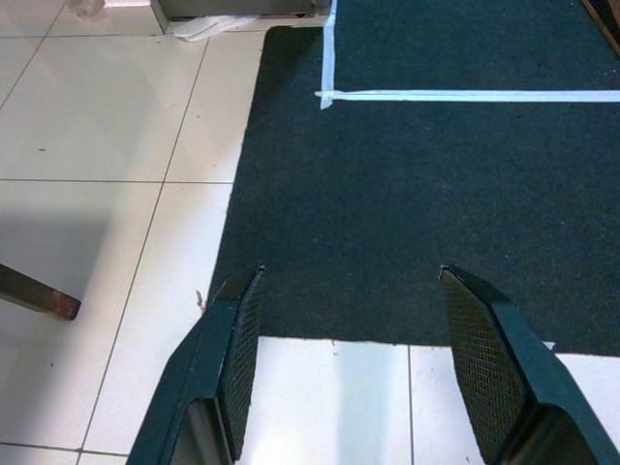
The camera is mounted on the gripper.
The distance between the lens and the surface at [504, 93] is 93.1 cm.
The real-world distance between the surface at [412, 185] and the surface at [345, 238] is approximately 18.9 cm.
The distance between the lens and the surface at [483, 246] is 75.4 cm.
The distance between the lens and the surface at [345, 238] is 78.8 cm.
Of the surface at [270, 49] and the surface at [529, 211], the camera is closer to the surface at [529, 211].
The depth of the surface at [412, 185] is 83.3 cm.
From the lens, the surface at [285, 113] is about 96.5 cm away.
